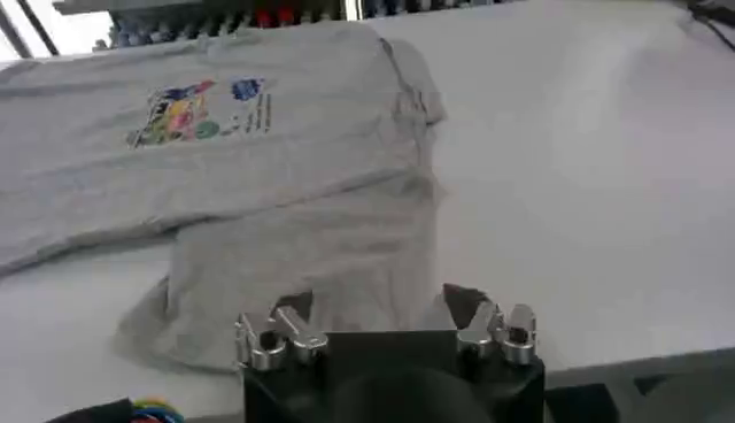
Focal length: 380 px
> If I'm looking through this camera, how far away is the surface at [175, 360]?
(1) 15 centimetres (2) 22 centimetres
(2)
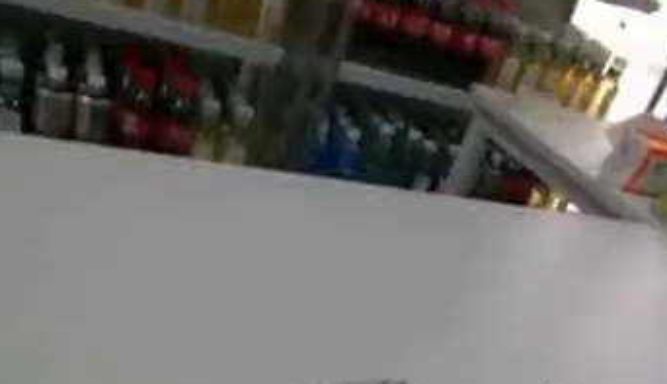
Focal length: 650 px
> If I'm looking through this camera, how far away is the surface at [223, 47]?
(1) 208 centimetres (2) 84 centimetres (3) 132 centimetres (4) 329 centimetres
(3)
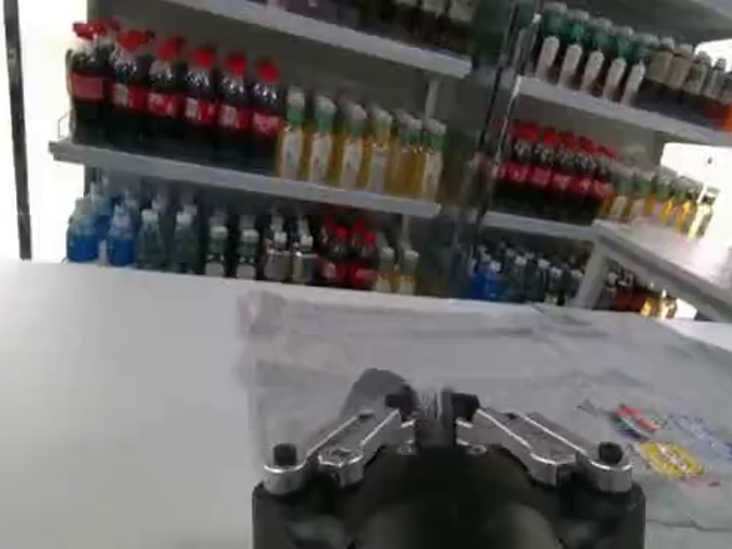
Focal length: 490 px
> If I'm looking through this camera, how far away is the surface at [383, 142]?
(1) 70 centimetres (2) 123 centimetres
(2)
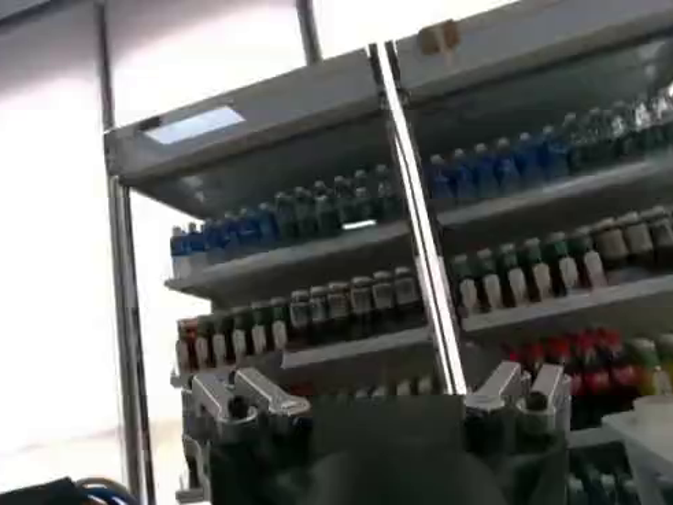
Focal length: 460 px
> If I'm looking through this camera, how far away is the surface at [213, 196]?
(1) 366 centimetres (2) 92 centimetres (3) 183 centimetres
(3)
